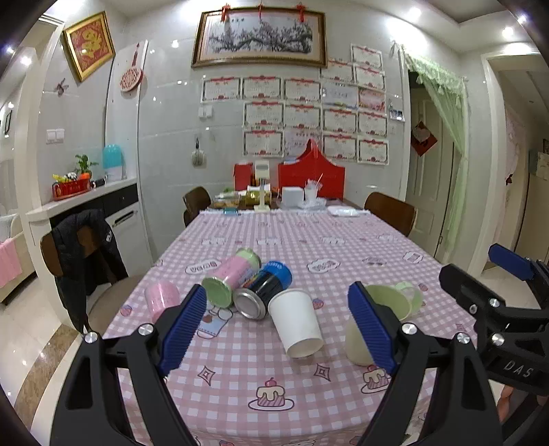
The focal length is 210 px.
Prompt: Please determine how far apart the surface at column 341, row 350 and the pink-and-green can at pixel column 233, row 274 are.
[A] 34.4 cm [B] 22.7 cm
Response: B

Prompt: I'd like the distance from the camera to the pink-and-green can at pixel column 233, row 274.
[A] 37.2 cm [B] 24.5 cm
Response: A

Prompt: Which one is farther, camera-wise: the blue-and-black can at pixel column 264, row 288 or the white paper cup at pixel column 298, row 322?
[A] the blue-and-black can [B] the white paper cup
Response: A

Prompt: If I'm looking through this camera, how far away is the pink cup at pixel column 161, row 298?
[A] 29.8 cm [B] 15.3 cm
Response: A

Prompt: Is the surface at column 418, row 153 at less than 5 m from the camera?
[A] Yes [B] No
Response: A

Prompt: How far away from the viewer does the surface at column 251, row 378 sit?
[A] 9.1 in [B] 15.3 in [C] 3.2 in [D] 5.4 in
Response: A

